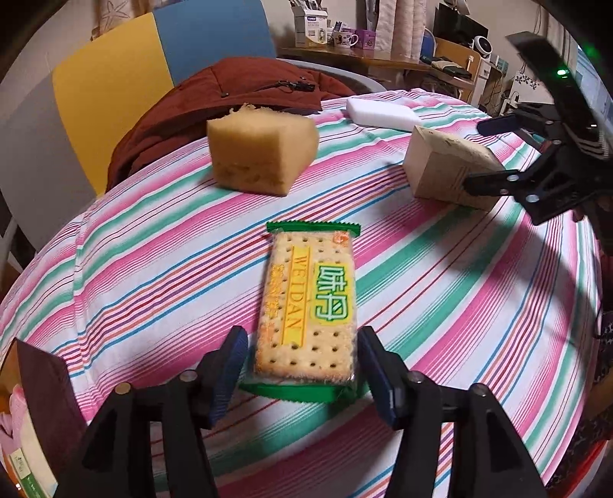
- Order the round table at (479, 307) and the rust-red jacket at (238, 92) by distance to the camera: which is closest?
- The round table
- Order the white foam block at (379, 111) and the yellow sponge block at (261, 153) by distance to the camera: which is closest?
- The yellow sponge block
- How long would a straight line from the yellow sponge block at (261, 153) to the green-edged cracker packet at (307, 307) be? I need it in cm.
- 11.3 centimetres
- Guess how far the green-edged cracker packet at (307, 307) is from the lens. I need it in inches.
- 4.6 inches
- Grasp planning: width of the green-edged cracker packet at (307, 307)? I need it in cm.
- 4.9 centimetres
